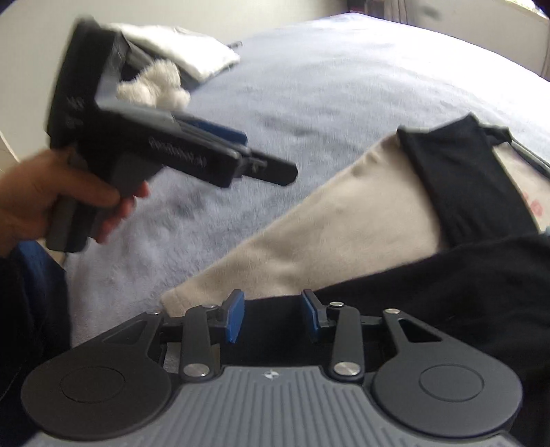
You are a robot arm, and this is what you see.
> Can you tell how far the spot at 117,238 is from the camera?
about 9.6 inches
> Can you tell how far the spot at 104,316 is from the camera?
about 7.3 inches
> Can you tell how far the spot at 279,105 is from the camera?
about 14.2 inches
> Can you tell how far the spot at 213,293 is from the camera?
about 6.7 inches
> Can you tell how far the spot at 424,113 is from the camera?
about 11.6 inches
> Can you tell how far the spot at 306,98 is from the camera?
about 14.2 inches
